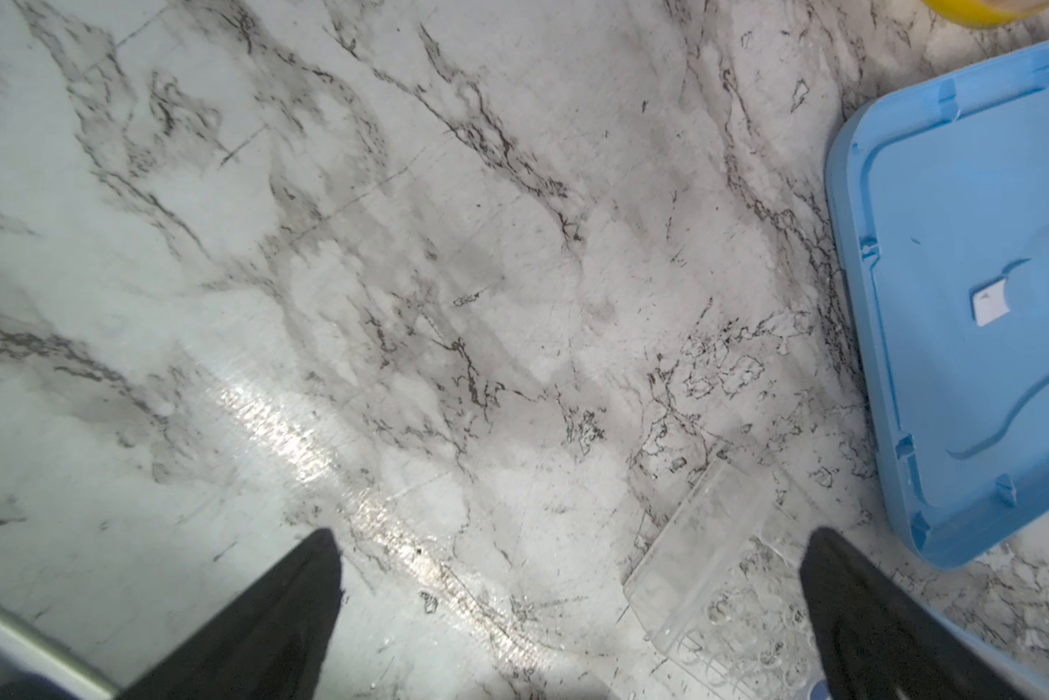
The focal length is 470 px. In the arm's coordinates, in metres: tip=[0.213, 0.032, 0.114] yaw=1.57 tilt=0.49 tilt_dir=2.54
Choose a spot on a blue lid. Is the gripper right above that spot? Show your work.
Blue lid: pixel (1026, 183)
Going straight down, the gripper lands at: (488, 399)
Gap right in the image ≈ 0.310 m
Gap up in the image ≈ 0.095 m
Image right, in the arm's axes = (cos(yaw), sin(yaw)) = (cos(1.57), sin(1.57)) = (0.001, 1.000)
Image up, in the arm's axes = (-sin(yaw), cos(yaw)) = (-1.000, 0.001)
Move = gap right · image right + gap up · image up = 0.310 · (0.001, 1.000) + 0.095 · (-1.000, 0.001) = (-0.095, 0.310) m
New position = tip + move = (0.213, 0.032) + (-0.095, 0.310) = (0.118, 0.342) m
Distance to move = √((-0.095)² + 0.310²) = 0.324 m
Lined up (within 0.02 m)? 0.324 ≥ 0.02, so no
